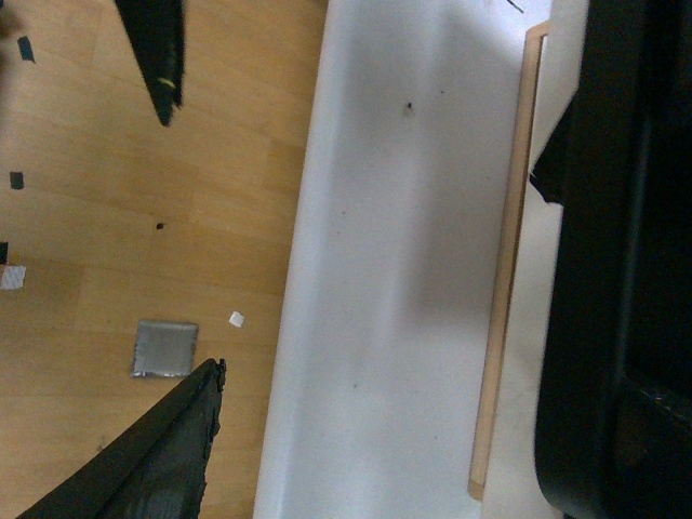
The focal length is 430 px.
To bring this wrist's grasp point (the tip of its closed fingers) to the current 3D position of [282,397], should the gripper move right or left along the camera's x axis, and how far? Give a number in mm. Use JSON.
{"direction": "left", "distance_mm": 43}

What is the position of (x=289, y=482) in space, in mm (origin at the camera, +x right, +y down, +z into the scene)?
(-32, 120, 236)

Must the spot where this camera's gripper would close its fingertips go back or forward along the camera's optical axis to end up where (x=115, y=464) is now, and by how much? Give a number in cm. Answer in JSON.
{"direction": "back", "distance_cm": 3.0}

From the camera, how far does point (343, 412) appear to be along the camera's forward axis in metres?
0.255

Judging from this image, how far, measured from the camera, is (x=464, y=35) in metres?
0.309

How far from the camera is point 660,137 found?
0.085 metres

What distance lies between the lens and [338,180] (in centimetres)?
25.6

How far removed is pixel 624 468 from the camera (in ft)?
0.277

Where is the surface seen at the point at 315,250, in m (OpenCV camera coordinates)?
(-0.018, -0.008, 0.247)

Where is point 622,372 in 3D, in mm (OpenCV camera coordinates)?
(54, 21, 83)

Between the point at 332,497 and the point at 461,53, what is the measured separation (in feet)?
1.011

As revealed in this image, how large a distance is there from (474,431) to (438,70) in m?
0.260

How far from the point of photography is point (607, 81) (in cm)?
9.0

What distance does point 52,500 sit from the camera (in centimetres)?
6.5

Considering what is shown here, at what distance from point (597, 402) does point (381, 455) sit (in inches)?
8.16

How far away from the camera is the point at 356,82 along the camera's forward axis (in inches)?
10.34

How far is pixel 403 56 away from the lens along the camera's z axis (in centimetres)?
28.1

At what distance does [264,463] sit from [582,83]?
227 mm

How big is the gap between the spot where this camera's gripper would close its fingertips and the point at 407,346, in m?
0.187

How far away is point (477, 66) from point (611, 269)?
0.919ft

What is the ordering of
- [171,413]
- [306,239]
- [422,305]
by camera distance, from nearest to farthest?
[171,413]
[306,239]
[422,305]

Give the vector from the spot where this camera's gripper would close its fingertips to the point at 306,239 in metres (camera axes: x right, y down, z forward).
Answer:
(-0.030, -0.037, 0.144)

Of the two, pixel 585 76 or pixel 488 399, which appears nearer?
pixel 585 76

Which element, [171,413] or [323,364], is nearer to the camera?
[171,413]

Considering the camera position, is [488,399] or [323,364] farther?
[488,399]

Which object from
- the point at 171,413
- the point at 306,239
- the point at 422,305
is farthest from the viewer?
the point at 422,305

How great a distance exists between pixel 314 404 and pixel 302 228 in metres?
0.101
